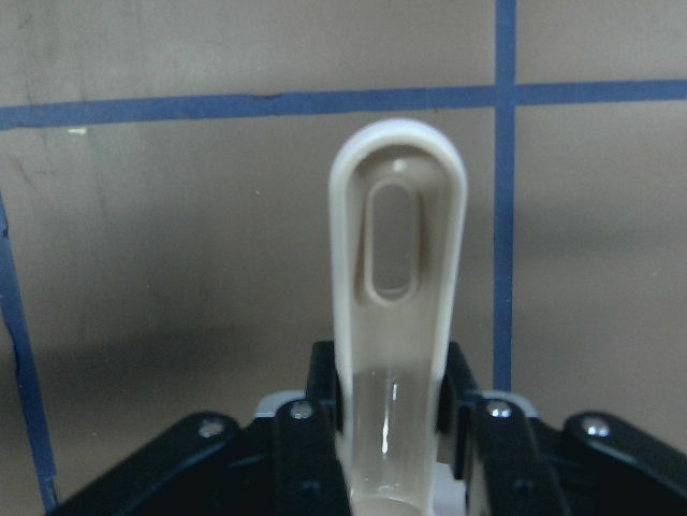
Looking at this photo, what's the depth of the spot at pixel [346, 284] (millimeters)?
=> Roughly 135 millimeters.
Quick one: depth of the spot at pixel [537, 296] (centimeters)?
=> It's about 25.5 centimeters away.
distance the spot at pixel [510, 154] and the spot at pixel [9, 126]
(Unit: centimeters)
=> The distance is about 22.5 centimeters.
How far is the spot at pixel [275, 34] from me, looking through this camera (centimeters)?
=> Roughly 21.9 centimeters from the viewpoint.
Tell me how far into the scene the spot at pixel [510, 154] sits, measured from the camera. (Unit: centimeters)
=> Looks like 23.9 centimeters.
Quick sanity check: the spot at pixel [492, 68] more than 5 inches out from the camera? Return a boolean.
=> True
